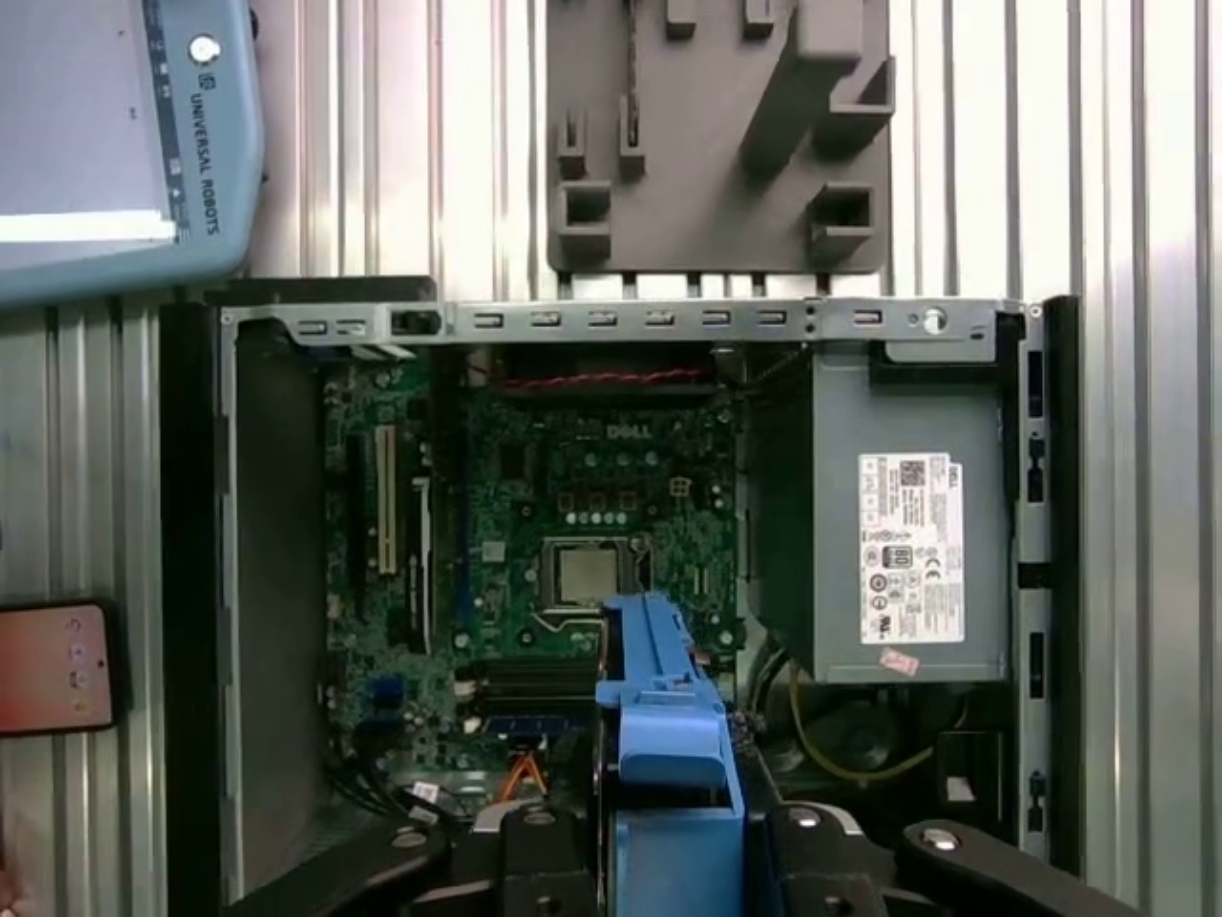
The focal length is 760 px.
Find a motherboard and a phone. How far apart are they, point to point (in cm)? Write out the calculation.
Motherboard: pixel (489, 507), depth ≈ 44.8 cm
Phone: pixel (58, 667), depth ≈ 45.0 cm
Difference in the image plane ≈ 27.9 cm
Depth difference = 45.0 − 44.8 = 0.2 cm
Straight-line distance = √(difference in the image plane² + depth difference²) = √(27.9² + 0.2²) = 27.9 cm
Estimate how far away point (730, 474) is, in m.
0.45
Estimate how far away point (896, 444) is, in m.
0.31
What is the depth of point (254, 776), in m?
0.32
